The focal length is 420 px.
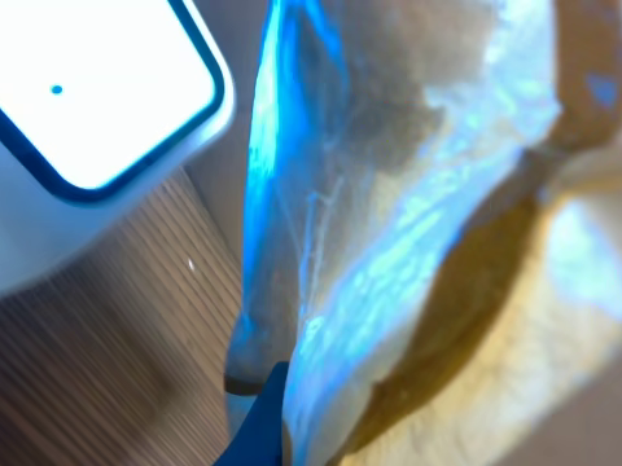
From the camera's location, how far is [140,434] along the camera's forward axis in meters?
0.21

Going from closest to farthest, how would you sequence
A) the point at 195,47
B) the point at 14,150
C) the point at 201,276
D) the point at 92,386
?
the point at 14,150, the point at 195,47, the point at 92,386, the point at 201,276

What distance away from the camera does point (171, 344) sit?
236 millimetres

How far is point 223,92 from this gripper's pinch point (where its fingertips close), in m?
0.13

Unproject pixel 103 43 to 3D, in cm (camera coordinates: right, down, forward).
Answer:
(-7.0, -6.4, 14.2)

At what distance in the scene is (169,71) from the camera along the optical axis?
6.27 inches

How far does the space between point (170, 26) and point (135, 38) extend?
0.02m

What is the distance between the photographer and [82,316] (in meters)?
0.20

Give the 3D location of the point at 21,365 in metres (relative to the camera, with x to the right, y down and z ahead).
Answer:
(-0.116, 0.053, 0.170)

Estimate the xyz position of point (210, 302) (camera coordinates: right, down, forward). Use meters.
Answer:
(-0.064, 0.044, 0.269)

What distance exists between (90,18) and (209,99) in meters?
0.05

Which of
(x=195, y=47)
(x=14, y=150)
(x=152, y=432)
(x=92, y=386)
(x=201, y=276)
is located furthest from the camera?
(x=201, y=276)

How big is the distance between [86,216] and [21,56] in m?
0.05

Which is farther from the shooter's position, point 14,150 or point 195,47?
point 195,47

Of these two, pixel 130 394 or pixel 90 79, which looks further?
pixel 130 394

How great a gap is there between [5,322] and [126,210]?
71mm

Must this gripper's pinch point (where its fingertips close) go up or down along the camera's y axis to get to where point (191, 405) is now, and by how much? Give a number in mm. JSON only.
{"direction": "down", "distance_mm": 63}

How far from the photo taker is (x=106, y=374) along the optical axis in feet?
0.66

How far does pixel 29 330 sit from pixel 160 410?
0.258 feet

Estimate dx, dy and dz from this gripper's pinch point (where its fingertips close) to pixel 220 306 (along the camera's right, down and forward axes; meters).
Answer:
(-0.061, 0.013, 0.182)

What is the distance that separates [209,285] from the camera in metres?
0.27

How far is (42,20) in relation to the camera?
129 mm

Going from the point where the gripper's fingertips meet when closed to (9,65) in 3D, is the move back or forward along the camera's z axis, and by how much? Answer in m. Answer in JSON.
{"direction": "forward", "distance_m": 0.027}

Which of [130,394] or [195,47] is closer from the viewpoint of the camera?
[195,47]

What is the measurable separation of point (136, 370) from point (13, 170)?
0.13m

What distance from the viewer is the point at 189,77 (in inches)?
6.52

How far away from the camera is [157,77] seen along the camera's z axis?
156 millimetres
